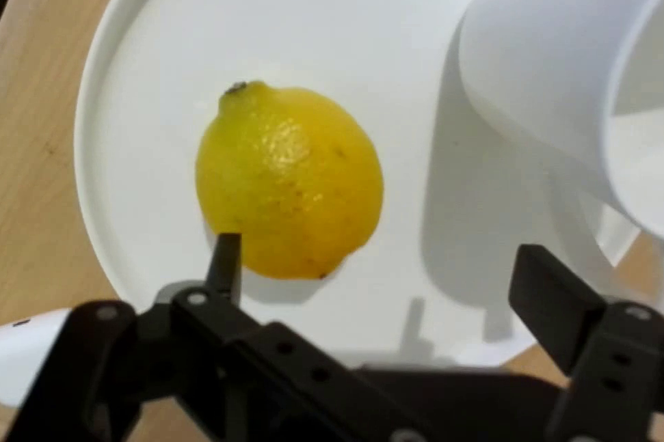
In this photo, of the fruit and the bare plate, the more distant one is the bare plate.
From the image, the width of the fruit is estimated at 70 mm.
